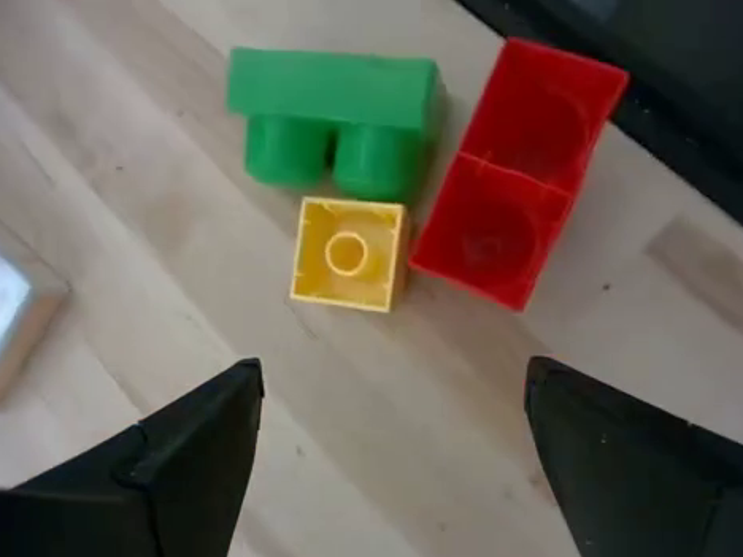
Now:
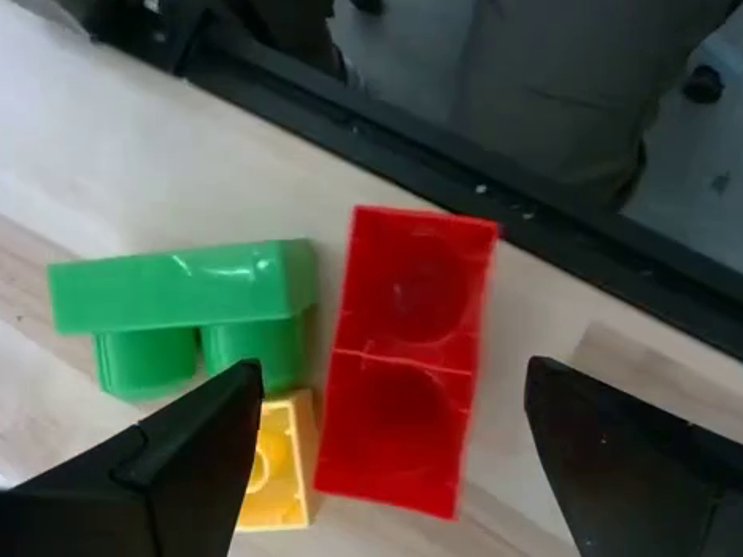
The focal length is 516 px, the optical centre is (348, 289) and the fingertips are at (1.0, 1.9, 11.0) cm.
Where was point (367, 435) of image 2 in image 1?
[463, 226]
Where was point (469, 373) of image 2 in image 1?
[569, 197]
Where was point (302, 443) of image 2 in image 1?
[400, 247]
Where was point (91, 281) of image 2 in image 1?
[263, 67]
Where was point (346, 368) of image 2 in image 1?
[463, 171]
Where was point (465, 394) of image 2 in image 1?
[561, 213]
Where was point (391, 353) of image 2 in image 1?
[506, 166]
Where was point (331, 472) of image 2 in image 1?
[429, 250]
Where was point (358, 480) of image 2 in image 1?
[449, 263]
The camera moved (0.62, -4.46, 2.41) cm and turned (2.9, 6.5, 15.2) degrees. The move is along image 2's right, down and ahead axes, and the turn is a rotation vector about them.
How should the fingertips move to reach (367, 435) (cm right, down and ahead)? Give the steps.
Same point in image 1: (463, 226)
Lens distortion: small
Without the rotation = (463, 226) rotated by (-2.9, -6.5, -15.2) degrees = (386, 233)
Parallax in y = 233 − 435 = -202 px
Pixels from centre = 233 − 289 = -56 px
Depth = (focal length × move down − pixels from centre × move ahead) ÷ parallax = (516 × (-4.46) − (-56) × 2.41) ÷ (-202) = (-2301.36 − (-134.96)) ÷ (-202) = -2166.4 ÷ (-202) = 10.7 cm
Right of the camera = (x − centre x) × depth ÷ focal length = (367 − 348) × 10.7 ÷ 516 = 0.4 cm
Down from the camera = (y − centre y) × depth ÷ focal length = (435 − 289) × 10.7 ÷ 516 = 3.0 cm
From the fingertips = (right, down, depth) − fingertips = (0.4, 3.0, 10.7) − (1.0, 1.9, 11.0) = (-0.6, 1.1, -0.3) cm
Between the fingers? yes
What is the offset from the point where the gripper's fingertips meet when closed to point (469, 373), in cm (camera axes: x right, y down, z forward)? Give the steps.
Same point in image 1: (569, 197)
Lens distortion: small
Without the rotation = (569, 197) rotated by (-2.9, -6.5, -15.2) degrees = (475, 182)
Parallax in y = 182 − 373 = -191 px
Pixels from centre = 182 − 289 = -107 px
Depth = (focal length × move down − pixels from centre × move ahead) ÷ parallax = (516 × (-4.46) − (-107) × 2.41) ÷ (-191) = (-2301.36 − (-257.87)) ÷ (-191) = -2043.49 ÷ (-191) = 10.7 cm
Right of the camera = (x − centre x) × depth ÷ focal length = (469 − 348) × 10.7 ÷ 516 = 2.5 cm
Down from the camera = (y − centre y) × depth ÷ focal length = (373 − 289) × 10.7 ÷ 516 = 1.7 cm
From the fingertips = (right, down, depth) − fingertips = (2.5, 1.7, 10.7) − (1.0, 1.9, 11.0) = (1.5, -0.2, -0.3) cm
Between the fingers? yes
